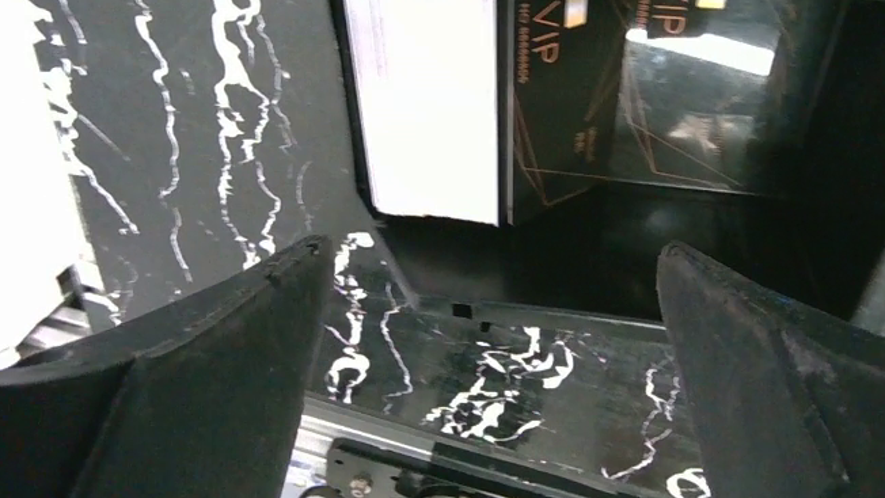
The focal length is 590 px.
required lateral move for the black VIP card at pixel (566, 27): right
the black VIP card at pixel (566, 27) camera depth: 0.182 m
